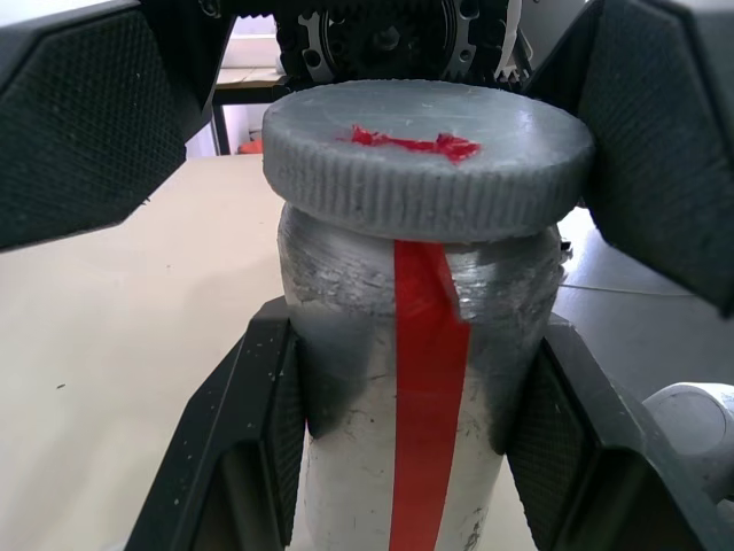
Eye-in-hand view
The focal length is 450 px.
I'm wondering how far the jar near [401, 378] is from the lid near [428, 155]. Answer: 31 mm
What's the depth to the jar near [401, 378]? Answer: 64 mm
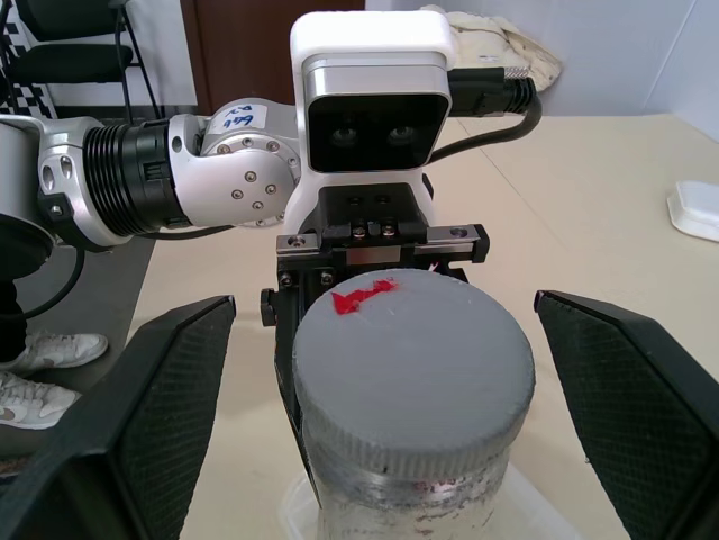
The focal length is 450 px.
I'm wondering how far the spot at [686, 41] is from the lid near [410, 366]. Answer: 977 mm
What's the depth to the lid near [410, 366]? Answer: 86 mm
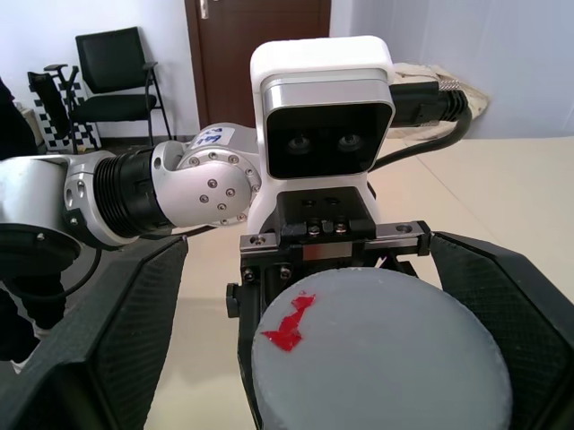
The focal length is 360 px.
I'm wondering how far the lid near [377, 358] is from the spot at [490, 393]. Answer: 20 mm
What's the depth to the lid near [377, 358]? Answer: 67 mm
